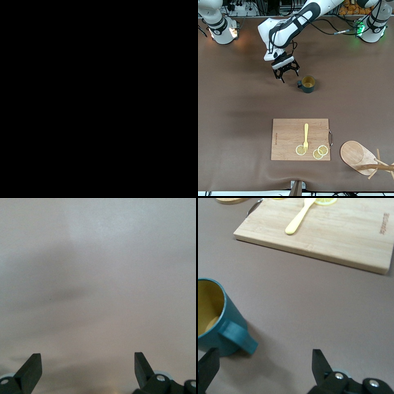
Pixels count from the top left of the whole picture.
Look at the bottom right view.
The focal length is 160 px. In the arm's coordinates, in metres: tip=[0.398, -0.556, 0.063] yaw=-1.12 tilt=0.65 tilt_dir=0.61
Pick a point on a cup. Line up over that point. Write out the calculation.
Cup: pixel (201, 316)
Spot straight below the gripper: (275, 367)
Gap right in the image ≈ -0.111 m
Gap up in the image ≈ 0.073 m
Image right, in the arm's axes = (cos(yaw), sin(yaw)) = (cos(-1.12), sin(-1.12)) = (0.436, -0.900)
Image up, in the arm's axes = (-sin(yaw), cos(yaw)) = (0.900, 0.436)
Move = gap right · image right + gap up · image up = -0.111 · (0.436, -0.900) + 0.073 · (0.900, 0.436) = (0.017, 0.132) m
Goal = tip + move = (0.398, -0.556) + (0.017, 0.132) = (0.415, -0.424) m
Length of the move = √(0.017² + 0.132²) = 0.133 m
Lined up already (within 0.02 m)? 0.133 ≥ 0.02, so no
